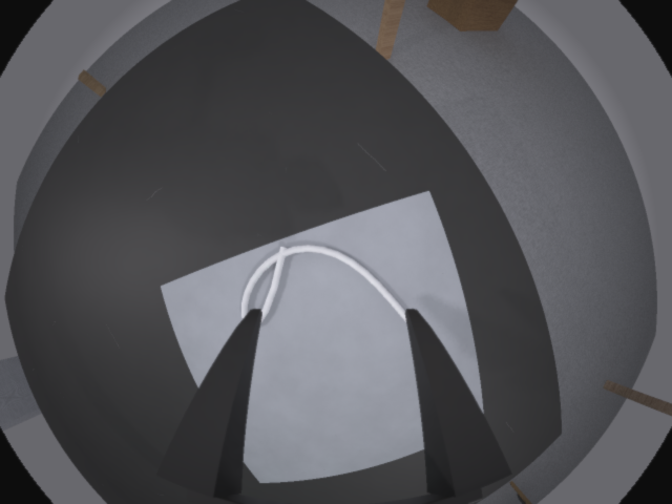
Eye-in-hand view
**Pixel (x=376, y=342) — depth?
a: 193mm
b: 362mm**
a

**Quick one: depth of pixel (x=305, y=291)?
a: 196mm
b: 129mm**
a

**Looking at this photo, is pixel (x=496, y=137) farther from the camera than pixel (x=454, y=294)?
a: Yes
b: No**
a

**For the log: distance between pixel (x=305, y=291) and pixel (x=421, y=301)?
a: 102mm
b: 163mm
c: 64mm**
a

